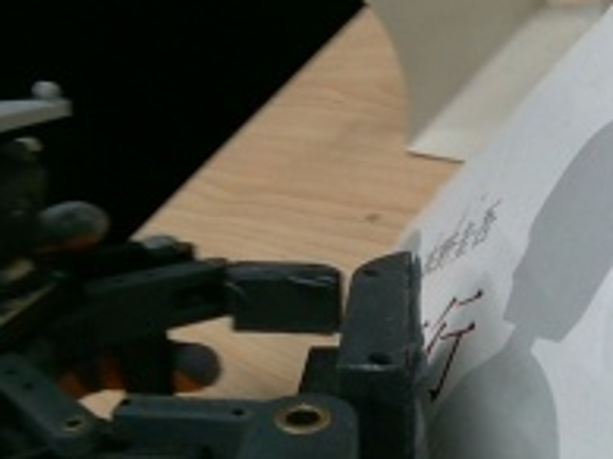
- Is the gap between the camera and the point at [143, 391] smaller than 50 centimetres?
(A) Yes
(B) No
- A
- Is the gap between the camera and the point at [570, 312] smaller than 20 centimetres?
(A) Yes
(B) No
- A
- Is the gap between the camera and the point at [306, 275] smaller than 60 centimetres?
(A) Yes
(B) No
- A
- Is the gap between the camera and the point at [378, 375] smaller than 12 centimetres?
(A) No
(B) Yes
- B
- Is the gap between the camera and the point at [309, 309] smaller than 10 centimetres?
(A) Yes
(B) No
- B
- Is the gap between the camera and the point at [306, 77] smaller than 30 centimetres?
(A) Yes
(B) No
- B
